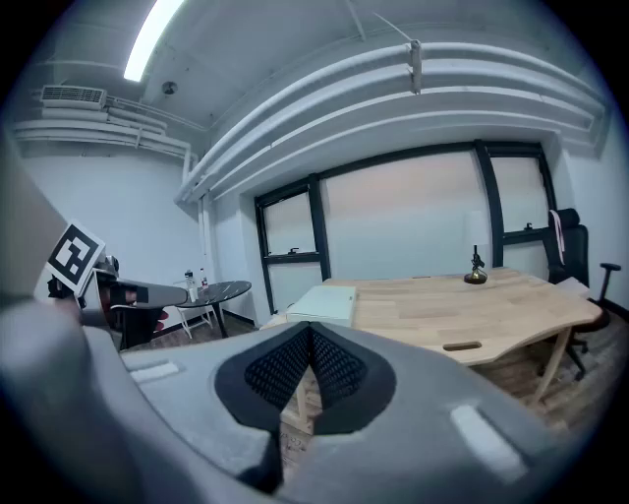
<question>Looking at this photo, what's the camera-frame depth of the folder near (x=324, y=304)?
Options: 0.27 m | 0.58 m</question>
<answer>0.58 m</answer>
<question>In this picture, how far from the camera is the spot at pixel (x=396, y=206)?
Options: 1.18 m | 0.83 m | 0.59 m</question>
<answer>1.18 m</answer>
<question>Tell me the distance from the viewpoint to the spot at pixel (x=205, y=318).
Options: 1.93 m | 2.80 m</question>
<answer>1.93 m</answer>
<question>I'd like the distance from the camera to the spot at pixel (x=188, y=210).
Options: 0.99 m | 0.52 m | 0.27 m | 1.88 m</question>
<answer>1.88 m</answer>
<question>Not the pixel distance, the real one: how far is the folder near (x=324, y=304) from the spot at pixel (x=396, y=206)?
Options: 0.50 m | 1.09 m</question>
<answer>1.09 m</answer>
